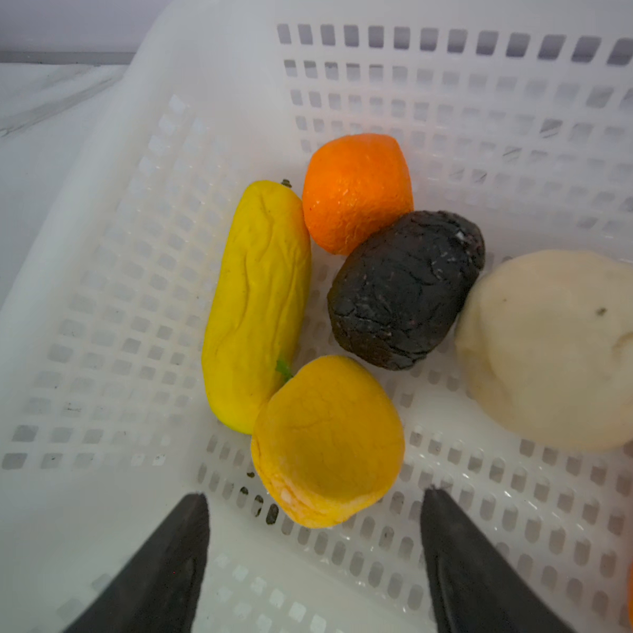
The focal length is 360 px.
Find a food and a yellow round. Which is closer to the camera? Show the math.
Food: at (571, 351), depth ≈ 11.2 cm
Yellow round: at (327, 438), depth ≈ 13.2 cm
Depths: 11.2 < 13.2
Closer to the camera: food
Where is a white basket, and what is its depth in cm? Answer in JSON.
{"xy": [523, 109], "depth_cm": 14.2}
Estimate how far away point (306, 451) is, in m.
0.133
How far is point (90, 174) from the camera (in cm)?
14.7
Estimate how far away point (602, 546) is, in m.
0.152
